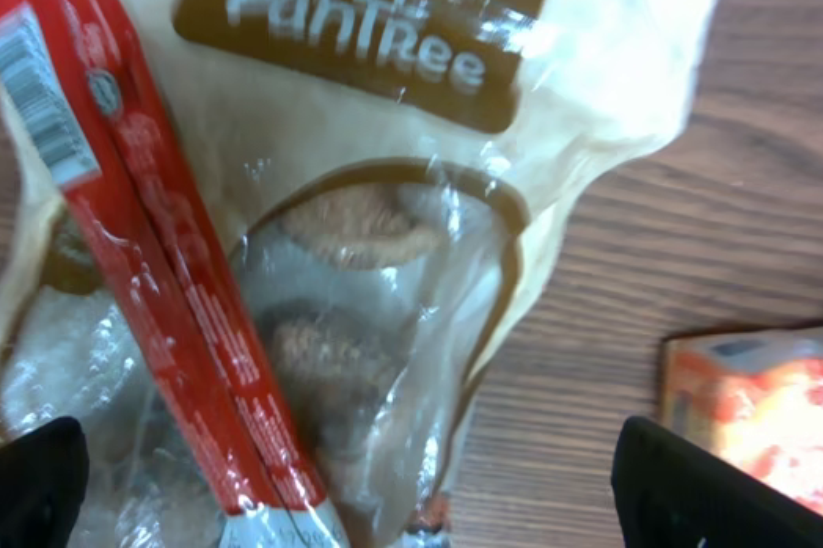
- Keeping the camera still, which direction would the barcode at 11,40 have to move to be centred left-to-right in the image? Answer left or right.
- Right
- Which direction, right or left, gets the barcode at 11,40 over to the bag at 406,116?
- Right
